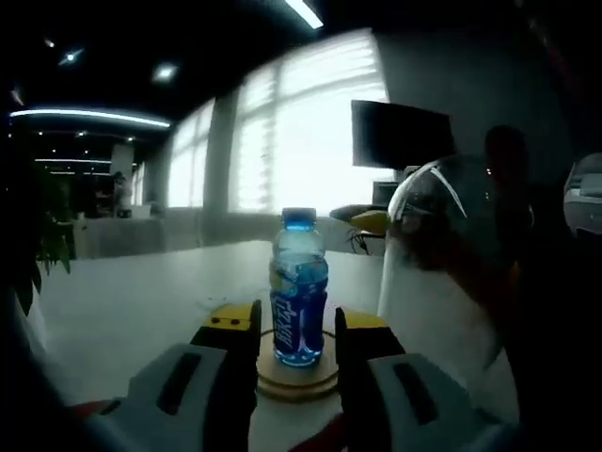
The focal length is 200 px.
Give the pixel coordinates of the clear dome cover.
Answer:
(441,245)

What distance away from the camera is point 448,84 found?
0.932 m

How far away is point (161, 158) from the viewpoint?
3423mm

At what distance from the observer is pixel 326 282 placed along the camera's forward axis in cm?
22.5

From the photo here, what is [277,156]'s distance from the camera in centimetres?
181.6

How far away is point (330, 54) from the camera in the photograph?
1.479 metres

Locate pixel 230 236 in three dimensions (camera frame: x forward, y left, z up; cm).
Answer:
(219.1, 87.3, -20.7)

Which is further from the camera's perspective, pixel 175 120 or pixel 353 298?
pixel 175 120

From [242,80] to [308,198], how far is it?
80.99 inches

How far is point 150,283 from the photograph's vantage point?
1.417 ft

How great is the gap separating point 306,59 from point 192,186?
94.35 inches

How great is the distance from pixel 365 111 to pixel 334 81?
2.904ft

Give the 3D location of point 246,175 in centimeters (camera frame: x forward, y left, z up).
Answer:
(204.0, 63.5, 46.6)

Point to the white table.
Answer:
[122,310]

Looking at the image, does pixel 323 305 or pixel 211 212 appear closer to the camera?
pixel 323 305

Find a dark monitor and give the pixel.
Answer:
(400, 137)

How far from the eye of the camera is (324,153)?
1553 mm

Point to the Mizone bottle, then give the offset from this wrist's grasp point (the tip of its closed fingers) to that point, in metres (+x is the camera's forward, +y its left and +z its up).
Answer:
(300, 287), offset (0.081, 0.003, -0.023)

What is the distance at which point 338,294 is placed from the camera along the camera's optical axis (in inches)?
19.67

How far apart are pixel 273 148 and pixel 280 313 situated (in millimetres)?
1837

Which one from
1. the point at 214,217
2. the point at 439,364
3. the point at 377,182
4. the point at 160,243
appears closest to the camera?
the point at 439,364
